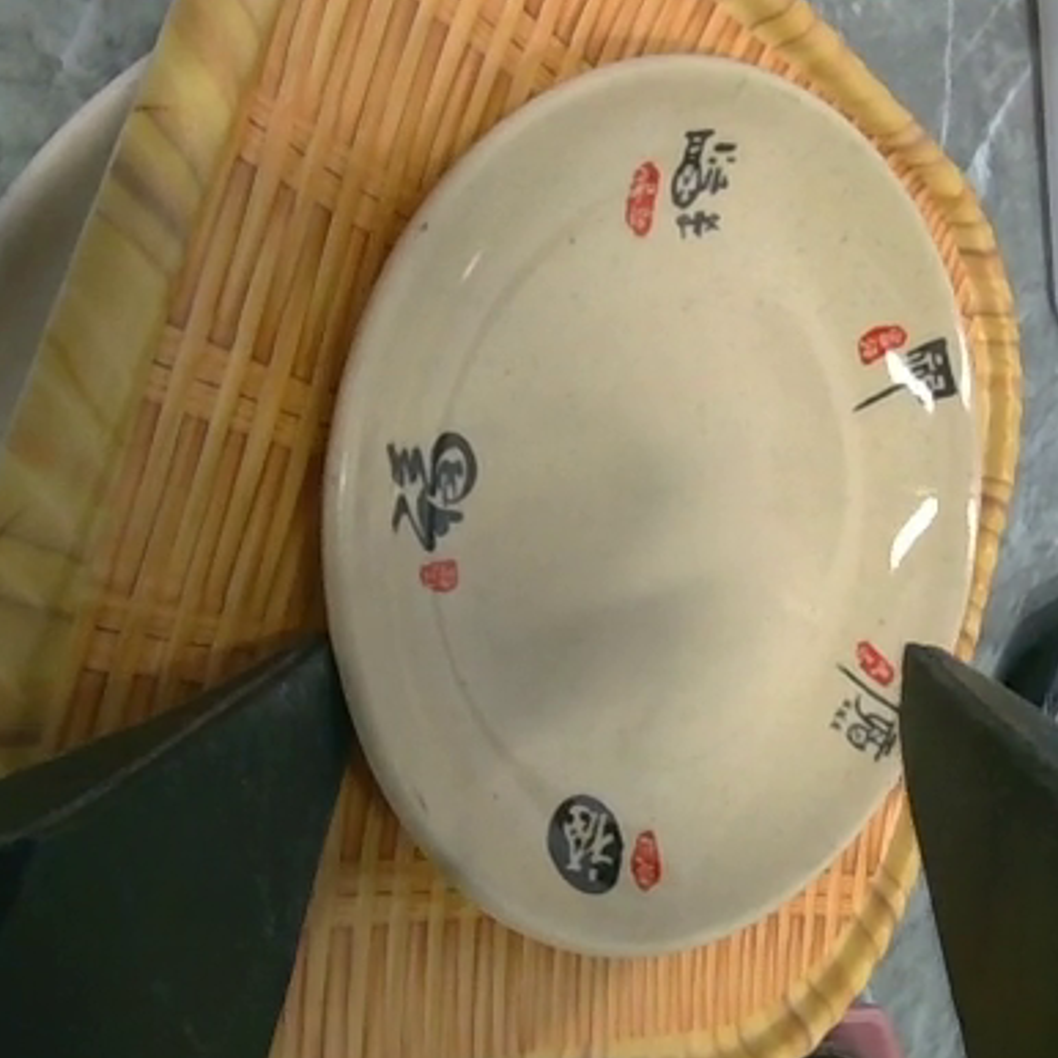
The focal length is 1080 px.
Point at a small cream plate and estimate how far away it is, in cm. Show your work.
Pixel: (656, 489)
Edges: (632, 956), (673, 55)
Size in pixels = √((673 − 632)² + (956 − 55)²) = 902 px
True size ≈ 14.6 cm
Distance = focal length × true size ÷ size in pixels = 1080 × 14.6 ÷ 902 = 17.5 cm
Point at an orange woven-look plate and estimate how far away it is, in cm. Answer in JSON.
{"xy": [206, 420], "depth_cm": 13.0}
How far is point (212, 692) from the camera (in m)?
0.117
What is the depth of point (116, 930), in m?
0.084
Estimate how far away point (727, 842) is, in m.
0.199
